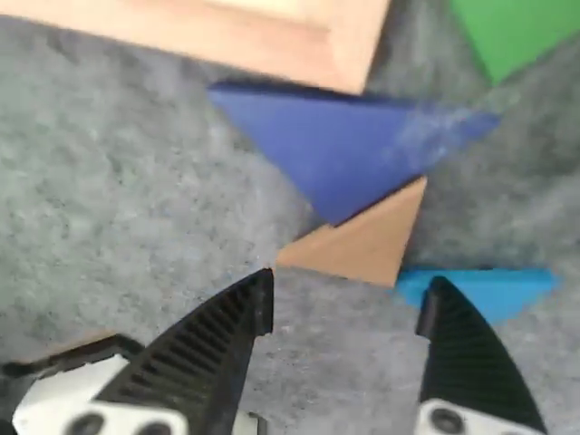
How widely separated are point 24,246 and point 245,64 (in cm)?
10.2

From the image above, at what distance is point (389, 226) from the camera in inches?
4.61

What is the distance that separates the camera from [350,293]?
0.442 ft

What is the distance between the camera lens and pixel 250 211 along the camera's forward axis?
0.122 metres

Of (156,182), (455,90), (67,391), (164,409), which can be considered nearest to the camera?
(164,409)

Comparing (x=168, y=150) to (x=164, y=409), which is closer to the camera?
(x=164, y=409)

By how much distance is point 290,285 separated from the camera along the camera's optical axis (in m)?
0.136

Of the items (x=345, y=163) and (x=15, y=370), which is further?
(x=15, y=370)

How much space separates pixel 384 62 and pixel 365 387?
12.0cm

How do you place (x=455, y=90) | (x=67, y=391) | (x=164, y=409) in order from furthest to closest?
1. (x=67, y=391)
2. (x=455, y=90)
3. (x=164, y=409)

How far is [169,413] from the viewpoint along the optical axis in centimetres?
7.5

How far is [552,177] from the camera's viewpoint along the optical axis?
10.7 cm

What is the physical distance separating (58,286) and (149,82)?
0.087 meters

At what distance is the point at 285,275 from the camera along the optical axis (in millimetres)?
134

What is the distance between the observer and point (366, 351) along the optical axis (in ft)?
0.486

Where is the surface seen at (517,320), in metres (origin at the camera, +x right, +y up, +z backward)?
(0.075, -0.035, -0.133)

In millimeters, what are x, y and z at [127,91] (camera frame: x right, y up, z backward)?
(-41, 31, -107)

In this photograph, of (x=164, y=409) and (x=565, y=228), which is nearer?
(x=164, y=409)

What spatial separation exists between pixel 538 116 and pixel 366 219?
0.160 ft

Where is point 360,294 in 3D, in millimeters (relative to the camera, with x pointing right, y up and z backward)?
(24, -27, -135)

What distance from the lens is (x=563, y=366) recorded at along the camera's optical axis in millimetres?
142

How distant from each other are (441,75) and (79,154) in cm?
9.9

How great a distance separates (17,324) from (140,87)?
11.5 cm
